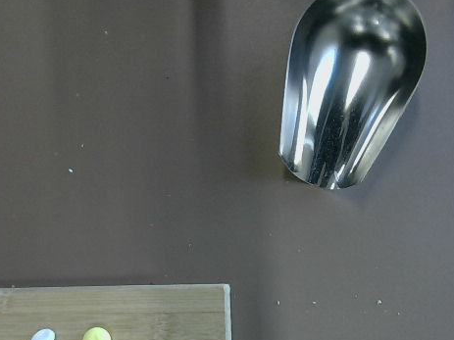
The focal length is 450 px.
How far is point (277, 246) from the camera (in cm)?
36.8
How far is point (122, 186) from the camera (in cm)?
37.7
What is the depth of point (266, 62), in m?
0.368
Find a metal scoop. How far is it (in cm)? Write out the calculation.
Position in the image: (357, 58)
Edge pixels: (286, 79), (409, 98)
Apparent size = √((409 - 286)² + (98 - 79)²) = 124 px
Real size ≈ 9.0 cm
Distance from the camera = focal length × real size / apparent size = 450 × 9.0 / 124 = 32.7 cm
